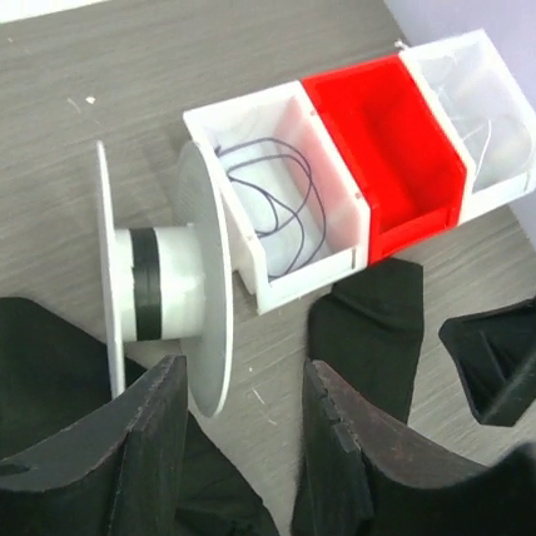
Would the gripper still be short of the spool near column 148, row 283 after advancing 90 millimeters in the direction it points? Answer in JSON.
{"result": true}
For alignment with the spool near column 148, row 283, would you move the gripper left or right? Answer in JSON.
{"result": "left"}
